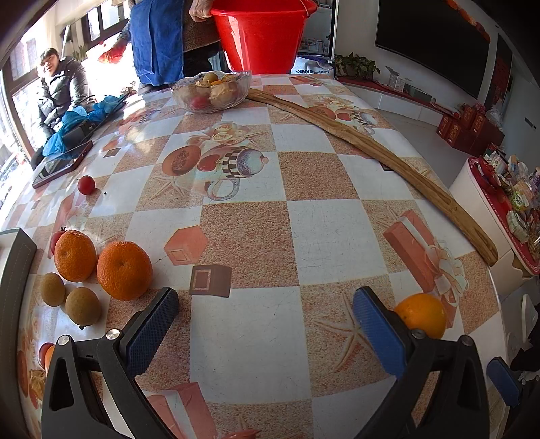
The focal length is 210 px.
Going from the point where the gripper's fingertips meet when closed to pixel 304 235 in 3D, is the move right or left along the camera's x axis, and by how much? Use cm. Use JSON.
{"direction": "right", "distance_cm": 2.6}

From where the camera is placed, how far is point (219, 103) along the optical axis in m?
0.238

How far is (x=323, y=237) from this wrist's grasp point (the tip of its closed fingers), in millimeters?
49

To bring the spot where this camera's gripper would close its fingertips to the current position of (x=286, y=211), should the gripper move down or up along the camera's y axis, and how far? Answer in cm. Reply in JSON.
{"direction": "up", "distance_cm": 4.9}

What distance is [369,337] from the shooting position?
0.270ft

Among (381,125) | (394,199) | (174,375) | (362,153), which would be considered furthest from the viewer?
(381,125)

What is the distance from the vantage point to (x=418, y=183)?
155mm

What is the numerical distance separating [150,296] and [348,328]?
0.387 ft

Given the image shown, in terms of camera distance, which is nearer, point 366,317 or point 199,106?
point 366,317

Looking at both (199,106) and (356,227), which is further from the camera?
(199,106)

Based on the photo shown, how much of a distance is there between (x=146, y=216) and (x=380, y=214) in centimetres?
18.6

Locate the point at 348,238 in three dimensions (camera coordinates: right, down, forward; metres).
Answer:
(0.057, 0.005, 0.134)

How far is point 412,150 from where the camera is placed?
0.198m

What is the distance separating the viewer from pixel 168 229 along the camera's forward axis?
139 mm

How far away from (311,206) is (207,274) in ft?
0.286

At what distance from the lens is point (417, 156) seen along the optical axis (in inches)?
7.53

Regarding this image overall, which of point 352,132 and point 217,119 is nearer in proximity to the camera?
point 352,132

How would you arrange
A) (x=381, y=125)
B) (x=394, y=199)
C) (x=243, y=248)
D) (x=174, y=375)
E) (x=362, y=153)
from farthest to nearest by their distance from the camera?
1. (x=381, y=125)
2. (x=362, y=153)
3. (x=394, y=199)
4. (x=243, y=248)
5. (x=174, y=375)

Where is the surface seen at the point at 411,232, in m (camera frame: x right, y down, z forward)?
(0.116, 0.002, 0.135)

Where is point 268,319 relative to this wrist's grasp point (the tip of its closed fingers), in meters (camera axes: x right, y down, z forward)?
(0.002, 0.013, -0.026)

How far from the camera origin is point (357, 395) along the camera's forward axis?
3.00 inches

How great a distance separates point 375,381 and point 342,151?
20.4cm

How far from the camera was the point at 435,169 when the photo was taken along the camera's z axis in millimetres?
1099

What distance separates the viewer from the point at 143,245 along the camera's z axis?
0.130 meters

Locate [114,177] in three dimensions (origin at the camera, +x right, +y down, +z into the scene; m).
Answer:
(-0.166, -0.059, 0.180)

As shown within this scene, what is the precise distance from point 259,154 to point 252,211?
72 mm

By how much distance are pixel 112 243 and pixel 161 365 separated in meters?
0.074
